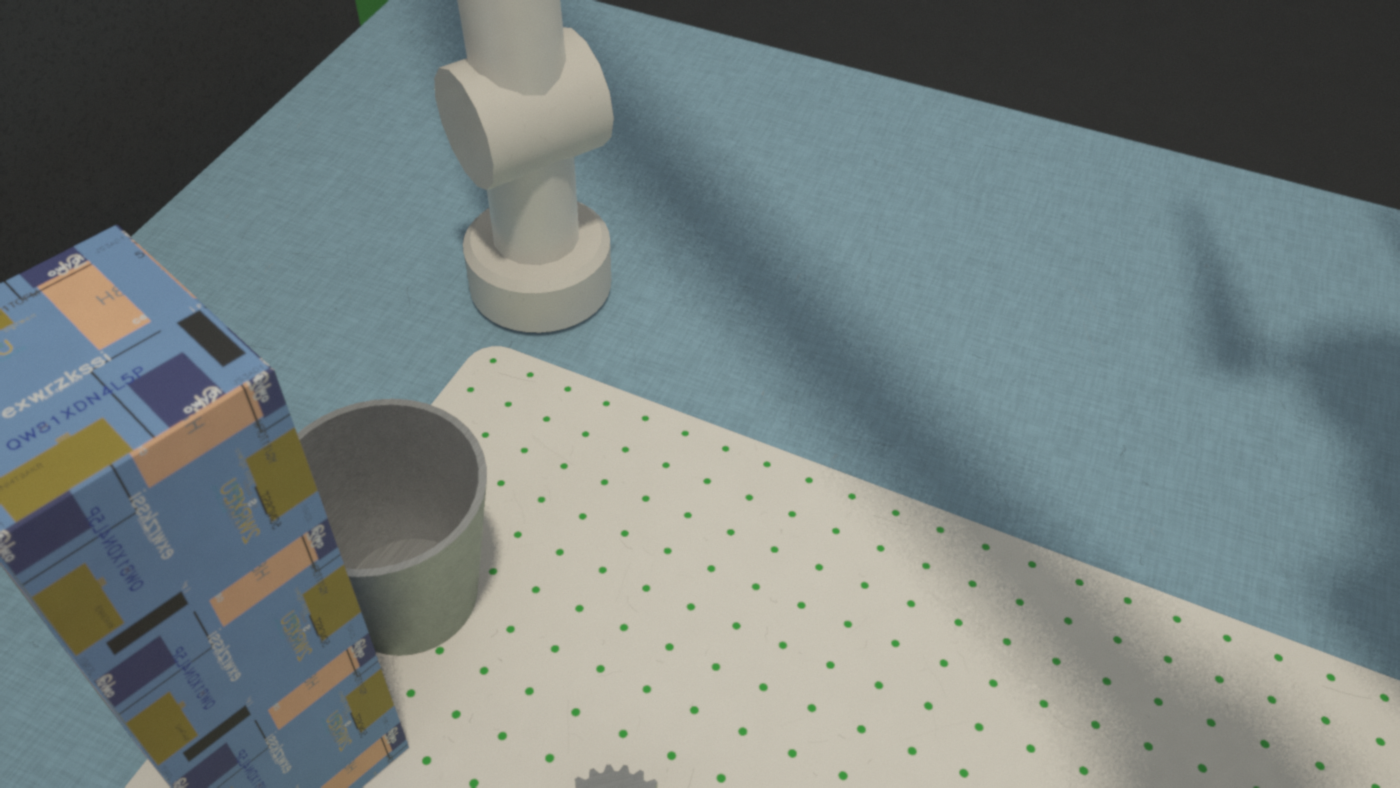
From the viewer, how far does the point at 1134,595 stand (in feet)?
1.666

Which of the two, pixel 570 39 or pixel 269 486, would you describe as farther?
pixel 570 39

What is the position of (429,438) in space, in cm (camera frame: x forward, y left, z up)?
(47.0, 10.6, -1.7)

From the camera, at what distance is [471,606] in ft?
1.598

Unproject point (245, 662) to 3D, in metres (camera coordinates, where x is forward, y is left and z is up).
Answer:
(0.348, 0.131, -0.077)

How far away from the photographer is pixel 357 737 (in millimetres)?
420

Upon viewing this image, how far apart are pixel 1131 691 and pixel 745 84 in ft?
1.409

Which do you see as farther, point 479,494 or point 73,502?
point 479,494

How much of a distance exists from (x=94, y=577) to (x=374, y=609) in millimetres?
158

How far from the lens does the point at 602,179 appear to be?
0.678 meters

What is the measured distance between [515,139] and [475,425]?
133 millimetres

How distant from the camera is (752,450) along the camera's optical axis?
0.552 m

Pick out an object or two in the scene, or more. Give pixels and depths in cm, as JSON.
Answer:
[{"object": "cup", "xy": [400, 512], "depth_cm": 50.0}]

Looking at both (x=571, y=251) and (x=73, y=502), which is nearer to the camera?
(x=73, y=502)

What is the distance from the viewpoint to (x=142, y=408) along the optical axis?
0.925 feet

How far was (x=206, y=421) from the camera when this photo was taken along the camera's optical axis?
28.5cm

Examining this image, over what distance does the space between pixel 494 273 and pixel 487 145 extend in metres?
0.084

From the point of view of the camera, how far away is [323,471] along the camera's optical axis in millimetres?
466
